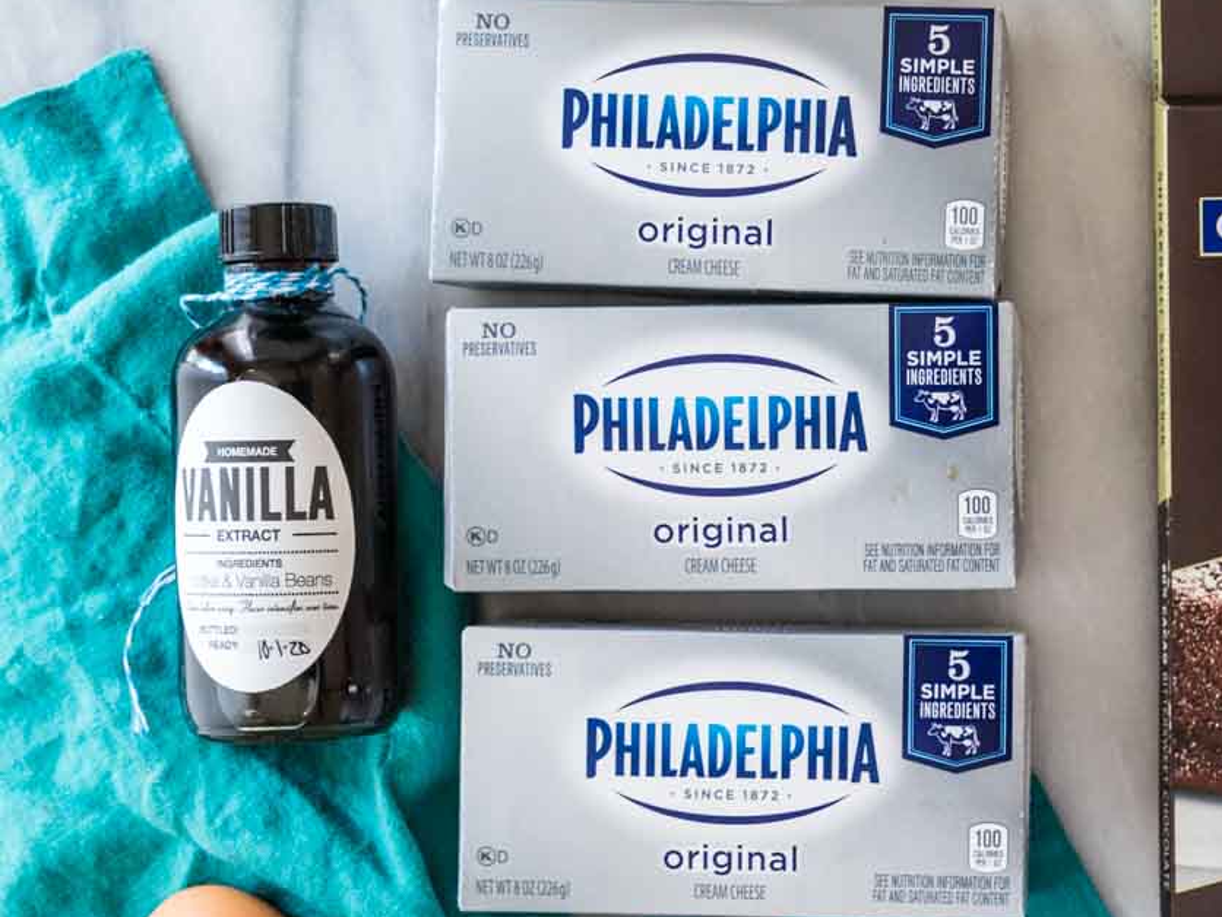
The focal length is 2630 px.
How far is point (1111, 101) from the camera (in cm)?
59.9
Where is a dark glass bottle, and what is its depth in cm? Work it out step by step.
Location: (288, 496)
Edge pixels: (276, 201), (293, 739)
Apparent size = √((293 − 276)² + (739 − 201)²) = 538 px
Real size ≈ 11.4 cm
Distance from the camera = focal length × real size / apparent size = 2630 × 11.4 / 538 = 55.7 cm
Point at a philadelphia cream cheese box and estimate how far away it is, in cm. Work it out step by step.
Location: (721, 146)
Edge pixels: (443, 141), (1000, 157)
Apparent size = √((1000 − 443)² + (157 − 141)²) = 557 px
Real size ≈ 12.0 cm
Distance from the camera = focal length × real size / apparent size = 2630 × 12.0 / 557 = 56.7 cm
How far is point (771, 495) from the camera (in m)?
0.567
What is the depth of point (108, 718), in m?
0.590
